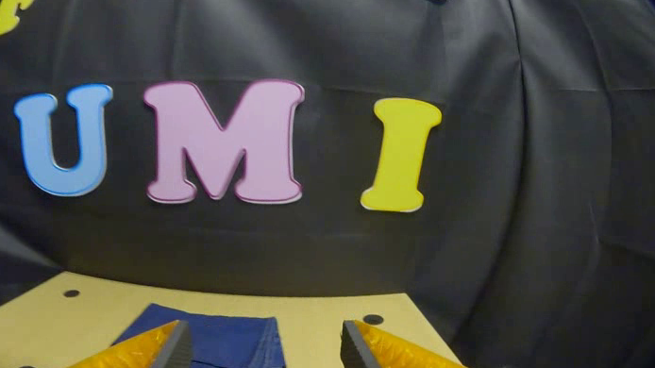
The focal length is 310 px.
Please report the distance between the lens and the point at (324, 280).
30.3 inches
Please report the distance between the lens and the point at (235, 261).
28.2 inches
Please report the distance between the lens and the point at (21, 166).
20.9 inches
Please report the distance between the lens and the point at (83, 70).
20.8 inches
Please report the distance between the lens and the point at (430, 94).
27.8 inches
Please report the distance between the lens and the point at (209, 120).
24.5 inches
